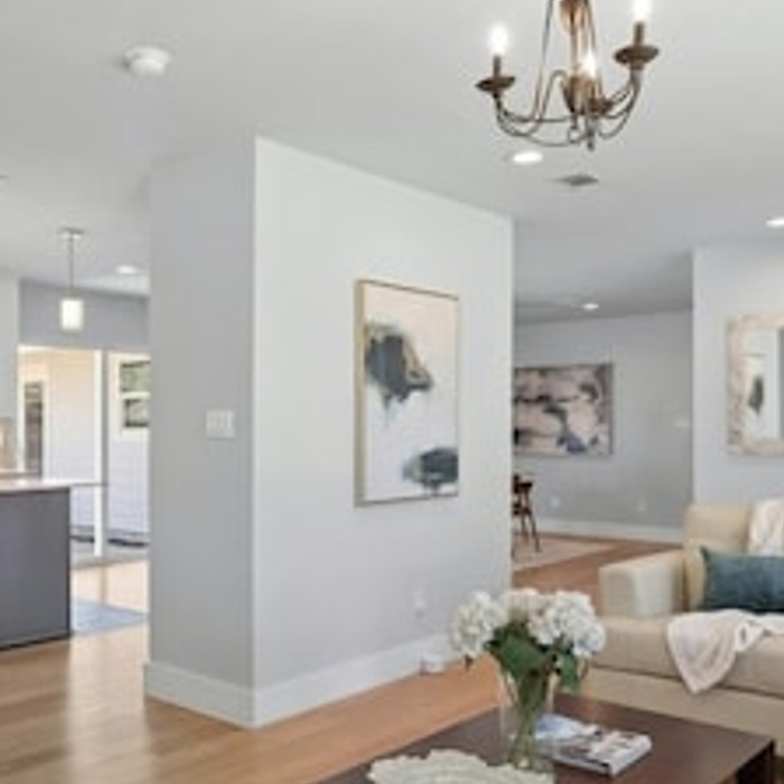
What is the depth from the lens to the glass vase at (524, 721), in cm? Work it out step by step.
Edge pixels: (533, 674), (526, 770)
Physical span parallel to the image plane: about 22.7 cm
Span in pixels = sqrt((533 - 526)^2 + (770 - 674)^2) = 96 px
Focal length: about 920 px
Distance = focal length * physical span / span in pixels = 920 * 22.7 / 96 = 217.5 cm
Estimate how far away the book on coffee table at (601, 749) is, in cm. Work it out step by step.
Edge pixels: (537, 729), (647, 754)
Physical span parallel to the image plane: about 27.9 cm
Span in pixels = sqrt((647 - 537)^2 + (754 - 729)^2) = 113 px
Distance = focal length * physical span / span in pixels = 920 * 27.9 / 113 = 227.2 cm
